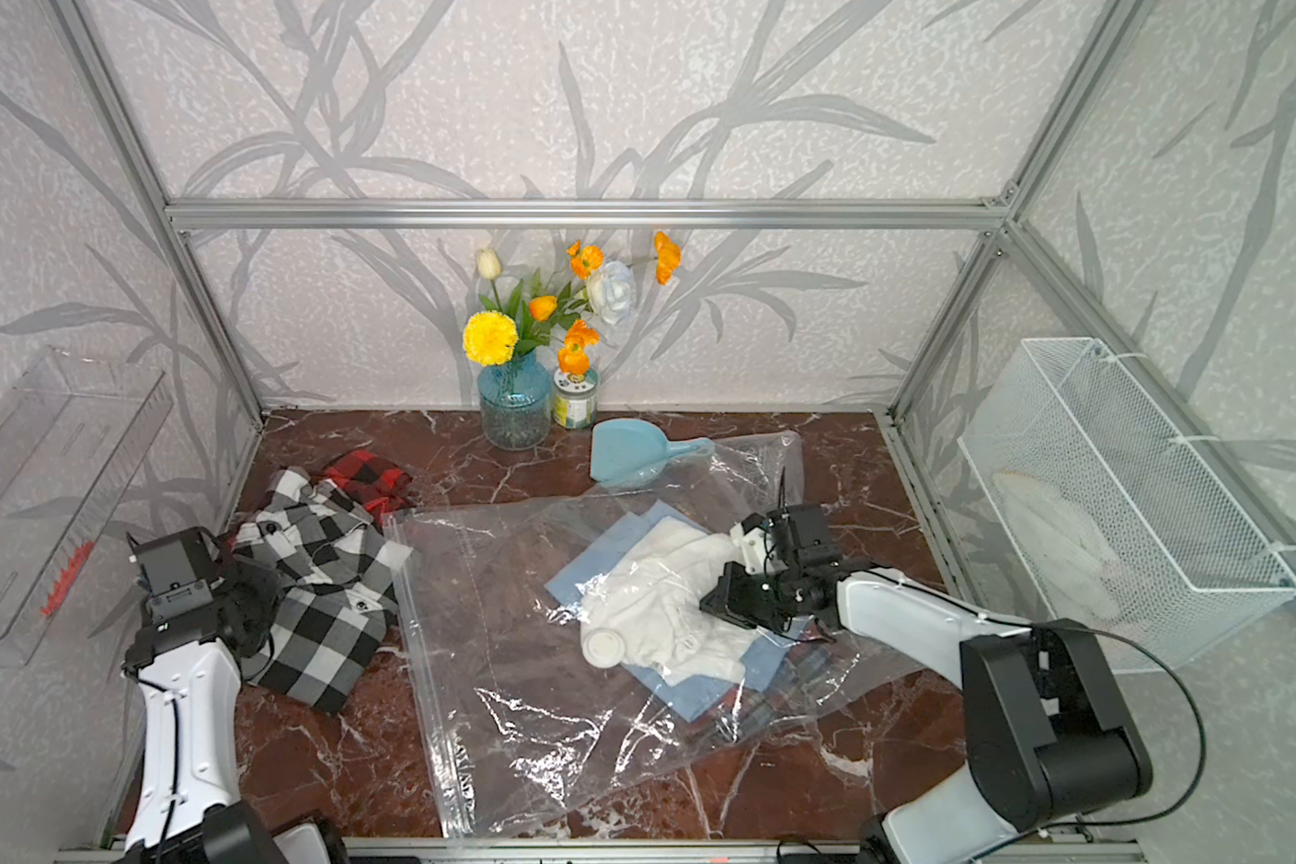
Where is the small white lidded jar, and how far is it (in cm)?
(573, 408), 117.5 cm
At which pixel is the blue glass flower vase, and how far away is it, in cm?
(517, 414), 110.0 cm
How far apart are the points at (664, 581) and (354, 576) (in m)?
0.423
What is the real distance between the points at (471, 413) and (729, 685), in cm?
64.7
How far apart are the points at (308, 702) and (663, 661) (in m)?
0.461
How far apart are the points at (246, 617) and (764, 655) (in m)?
0.637
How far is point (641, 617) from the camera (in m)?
0.921
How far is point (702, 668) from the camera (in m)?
0.873
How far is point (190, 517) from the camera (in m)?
1.076
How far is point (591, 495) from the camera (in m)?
1.111
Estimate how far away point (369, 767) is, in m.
0.844
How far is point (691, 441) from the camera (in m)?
1.148
